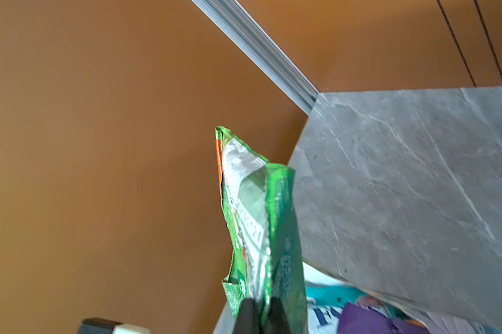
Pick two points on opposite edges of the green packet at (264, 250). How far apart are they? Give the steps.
Actual size ~ 2.2 cm
Edge pixels: (233, 253), (300, 247)
Size in pixels = sqrt((300 - 233)**2 + (253 - 247)**2) = 67 px
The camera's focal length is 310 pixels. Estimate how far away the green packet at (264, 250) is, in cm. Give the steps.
Depth = focal length * actual size / size in pixels = 310 * 2.2 / 67 = 10.2 cm
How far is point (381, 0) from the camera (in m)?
0.43
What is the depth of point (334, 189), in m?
0.58
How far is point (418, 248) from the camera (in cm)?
43.3
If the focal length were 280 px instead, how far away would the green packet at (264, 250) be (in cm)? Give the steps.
Depth = focal length * actual size / size in pixels = 280 * 2.2 / 67 = 9.2 cm
